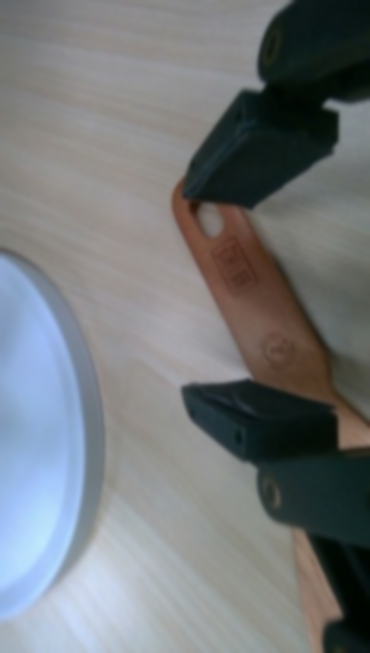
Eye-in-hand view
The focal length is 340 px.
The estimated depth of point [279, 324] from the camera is 11.7 cm.
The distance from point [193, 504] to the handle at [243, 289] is 8.9 cm.
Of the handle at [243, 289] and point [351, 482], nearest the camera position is point [351, 482].
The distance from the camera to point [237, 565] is 12.8 cm.
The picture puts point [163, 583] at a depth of 14.2 cm.
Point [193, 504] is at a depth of 13.6 cm.
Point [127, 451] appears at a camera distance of 15.2 cm.
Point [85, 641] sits 16.0 cm from the camera.
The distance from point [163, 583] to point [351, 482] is 13.3 cm.
